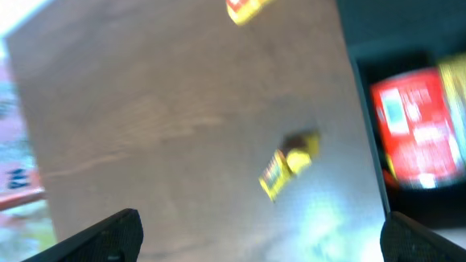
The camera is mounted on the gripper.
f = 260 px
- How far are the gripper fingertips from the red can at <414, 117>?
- roughly 8.2 inches
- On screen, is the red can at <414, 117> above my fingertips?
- yes
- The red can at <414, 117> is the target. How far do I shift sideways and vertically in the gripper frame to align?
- 5.6 inches right, then 0.9 inches down
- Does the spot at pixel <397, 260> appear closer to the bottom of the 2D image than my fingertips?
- yes
